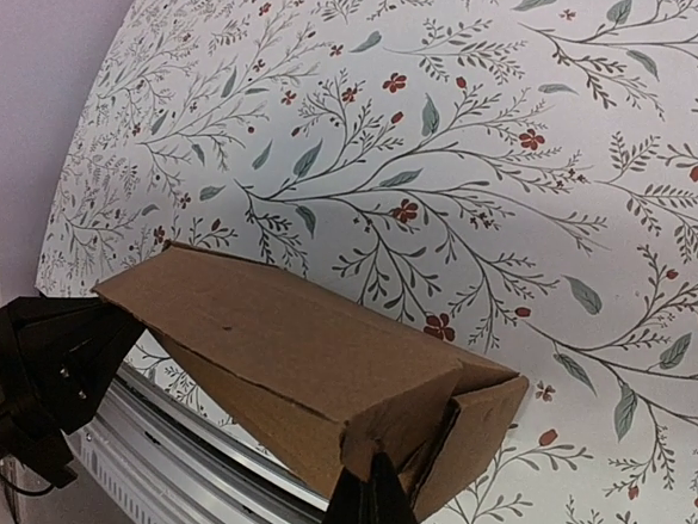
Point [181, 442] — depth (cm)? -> 31.2 centimetres
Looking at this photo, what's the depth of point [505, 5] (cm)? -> 23.3 centimetres
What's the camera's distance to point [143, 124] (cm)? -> 41.9 centimetres
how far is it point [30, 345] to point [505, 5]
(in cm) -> 35.0 centimetres
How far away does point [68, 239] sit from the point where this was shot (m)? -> 0.475 metres
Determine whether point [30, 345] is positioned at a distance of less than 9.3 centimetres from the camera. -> No
